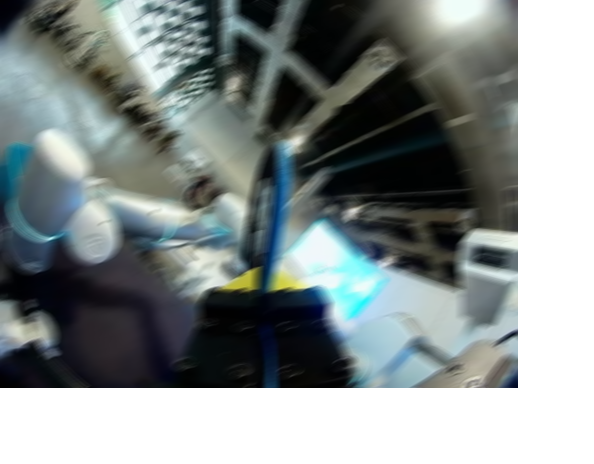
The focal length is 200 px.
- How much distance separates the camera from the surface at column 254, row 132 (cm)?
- approx. 864 cm
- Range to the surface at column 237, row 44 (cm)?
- approx. 579 cm
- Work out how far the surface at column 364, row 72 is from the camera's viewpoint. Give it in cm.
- approx. 342 cm
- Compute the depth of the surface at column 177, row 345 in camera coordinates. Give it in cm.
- approx. 54 cm
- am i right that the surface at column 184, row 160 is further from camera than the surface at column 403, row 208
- yes
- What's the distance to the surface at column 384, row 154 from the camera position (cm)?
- approx. 454 cm
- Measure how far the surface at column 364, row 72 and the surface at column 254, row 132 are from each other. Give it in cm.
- approx. 587 cm
